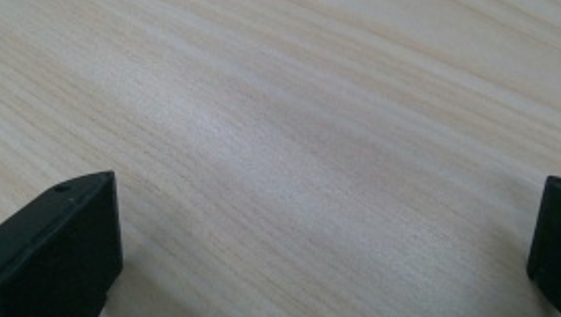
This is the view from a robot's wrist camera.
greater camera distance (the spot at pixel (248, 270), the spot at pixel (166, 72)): spot at pixel (166, 72)
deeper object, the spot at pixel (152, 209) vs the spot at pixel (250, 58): spot at pixel (250, 58)
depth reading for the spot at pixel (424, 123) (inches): 5
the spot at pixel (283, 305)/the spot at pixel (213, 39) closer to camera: spot at pixel (283, 305)
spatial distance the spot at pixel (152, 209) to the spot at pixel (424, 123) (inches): 3
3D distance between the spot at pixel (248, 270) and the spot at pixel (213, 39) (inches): 3
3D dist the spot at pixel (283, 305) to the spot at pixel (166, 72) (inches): 3
